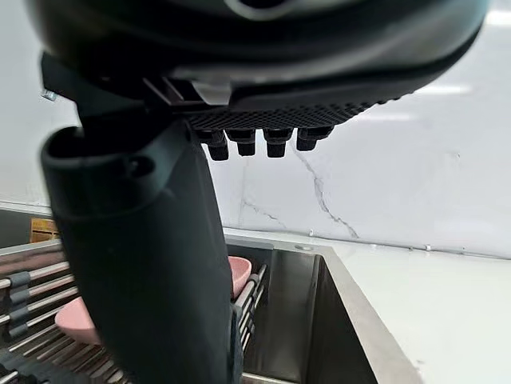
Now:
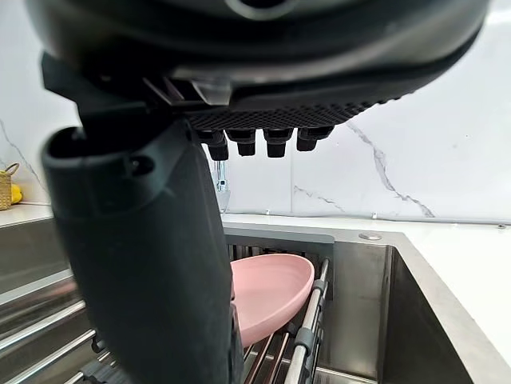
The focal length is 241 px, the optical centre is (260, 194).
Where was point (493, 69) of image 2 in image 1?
[408, 123]
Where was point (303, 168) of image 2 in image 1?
[253, 185]
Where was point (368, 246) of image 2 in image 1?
[300, 255]
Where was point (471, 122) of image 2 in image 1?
[390, 163]
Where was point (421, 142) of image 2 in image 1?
[352, 173]
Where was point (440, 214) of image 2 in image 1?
[363, 236]
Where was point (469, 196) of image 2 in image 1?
[386, 222]
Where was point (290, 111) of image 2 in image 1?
on the gripper
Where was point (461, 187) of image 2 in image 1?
[380, 215]
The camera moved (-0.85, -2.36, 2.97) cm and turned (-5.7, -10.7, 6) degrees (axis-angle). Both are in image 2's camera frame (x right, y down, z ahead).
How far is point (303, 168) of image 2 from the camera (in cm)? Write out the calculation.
Same point in image 1: (253, 185)
Lens distortion: small
Corrected for the turn = (253, 185) rotated by (5.7, 10.7, -6) degrees = (296, 159)
Disparity in y = 159 - 168 = -9 px, too small to triangulate
Depth: about 48.9 cm
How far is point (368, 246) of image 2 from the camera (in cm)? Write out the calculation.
Same point in image 1: (300, 255)
Lens distortion: small
Corrected for the turn = (300, 255) rotated by (5.7, 10.7, -6) degrees = (352, 225)
Disparity in y = 225 - 246 = -21 px
Pixels from centre = 225 - 194 = 31 px
Depth = (focal length * move down - pixels from centre * move ahead) / disparity = (241 * (-2.36) - 31 * 2.97) / (-21) = (-568.76 - 92.07) / (-21) = -660.83 / (-21) = 31.5 cm
